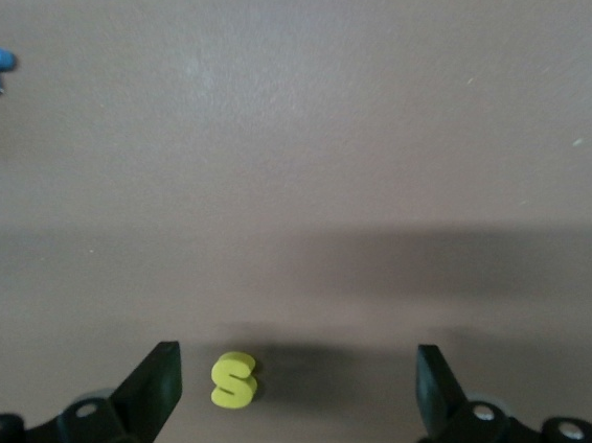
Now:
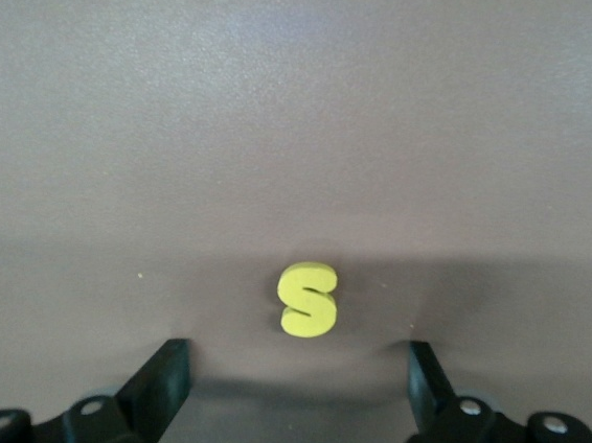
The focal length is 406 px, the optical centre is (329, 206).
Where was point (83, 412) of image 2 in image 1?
on the gripper
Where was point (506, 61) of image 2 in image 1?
[420, 315]
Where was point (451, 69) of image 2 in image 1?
[378, 323]
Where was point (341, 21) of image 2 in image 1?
[294, 293]
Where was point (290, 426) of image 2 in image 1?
out of view
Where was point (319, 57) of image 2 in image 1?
[280, 319]
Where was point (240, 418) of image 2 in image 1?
out of view
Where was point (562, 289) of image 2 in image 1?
out of view
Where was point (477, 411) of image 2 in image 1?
on the gripper
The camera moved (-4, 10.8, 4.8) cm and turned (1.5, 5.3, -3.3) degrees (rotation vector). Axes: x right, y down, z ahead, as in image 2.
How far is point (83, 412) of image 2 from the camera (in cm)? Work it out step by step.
In image 1: it moves with the camera, so can't triangulate
Depth by eye ≈ 10.4 cm
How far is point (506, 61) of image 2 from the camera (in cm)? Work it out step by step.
In image 1: (420, 315)
Lens distortion: small
Without the rotation = (420, 315) rotated by (-1.5, -5.3, 3.3) degrees = (375, 329)
Parallax in y = 329 - 61 = 268 px
Pixels from centre = 329 - 206 = 123 px
Depth = (focal length × move down - pixels from centre × move ahead) / parallax = (406 × 10.8 - 123 × 4.8) / 268 = (4384.8 - 590.4) / 268 = 3794.4 / 268 = 14.2 cm
